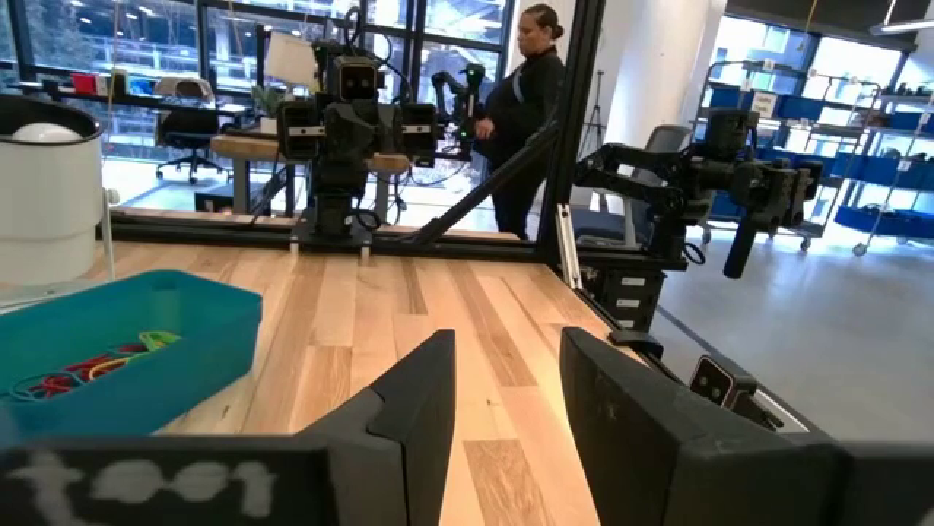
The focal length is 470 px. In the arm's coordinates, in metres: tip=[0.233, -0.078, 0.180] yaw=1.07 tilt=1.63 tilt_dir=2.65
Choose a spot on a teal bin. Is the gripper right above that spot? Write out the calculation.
Teal bin: at (63, 330)
Spot straight below the gripper: below the image
Offset right in the image ~ -0.320 m
Offset up in the image ~ 0.245 m
Image right, in the arm's axes = (cos(yaw), sin(yaw)) = (cos(1.07), sin(1.07)) = (0.480, 0.877)
Image up, in the arm's axes = (-sin(yaw), cos(yaw)) = (-0.877, 0.480)
Move = offset right * image right + offset up * image up = -0.320 * (0.480, 0.877) + 0.245 * (-0.877, 0.480) = (-0.368, -0.163) m
Goal = tip + move = (0.233, -0.078) + (-0.368, -0.163) = (-0.135, -0.241) m
Length of the move = sqrt((-0.368)**2 + (-0.163)**2) = 0.402 m
Lined up (within 0.02 m)? 0.402 >= 0.02, so no
